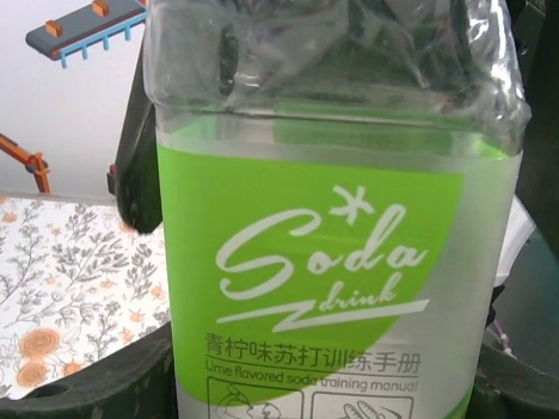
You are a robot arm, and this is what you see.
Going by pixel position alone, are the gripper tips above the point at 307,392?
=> Yes.
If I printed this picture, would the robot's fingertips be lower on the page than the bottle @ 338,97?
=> Yes.
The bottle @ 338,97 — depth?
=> Around 5.8 centimetres.
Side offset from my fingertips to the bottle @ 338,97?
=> 0.3 centimetres to the right.
